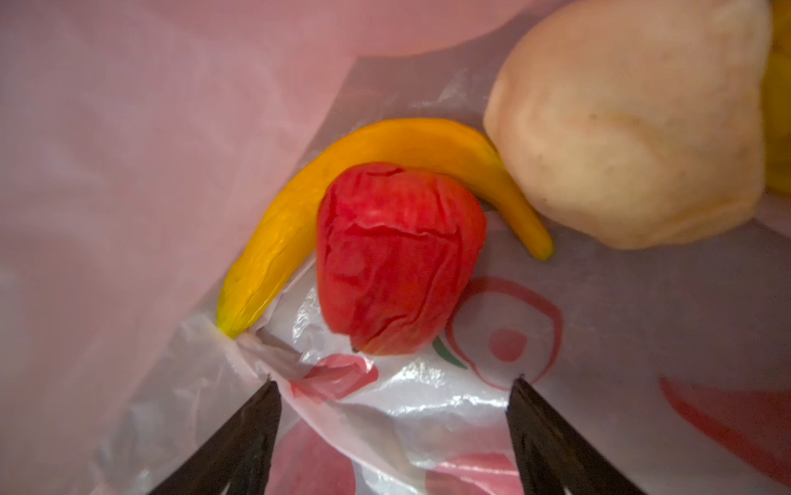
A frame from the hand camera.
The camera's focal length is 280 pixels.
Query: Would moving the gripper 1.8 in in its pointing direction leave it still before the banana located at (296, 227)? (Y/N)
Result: Y.
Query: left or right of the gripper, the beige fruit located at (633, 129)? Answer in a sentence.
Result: To center on the beige fruit located at (633, 129), the arm must translate right.
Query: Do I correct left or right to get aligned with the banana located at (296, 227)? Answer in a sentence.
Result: To center on the banana located at (296, 227), the arm must translate left.
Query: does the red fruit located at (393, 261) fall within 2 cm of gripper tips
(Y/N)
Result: N.
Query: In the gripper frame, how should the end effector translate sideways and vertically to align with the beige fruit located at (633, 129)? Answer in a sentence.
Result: In the tool frame, pointing the fingers straight at the beige fruit located at (633, 129) calls for a shift of 2.4 in to the right and 3.2 in up.
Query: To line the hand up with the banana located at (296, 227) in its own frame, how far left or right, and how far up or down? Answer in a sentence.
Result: Aligning the claw with the banana located at (296, 227) in the gripper frame takes 2.1 in to the left and 1.1 in up.
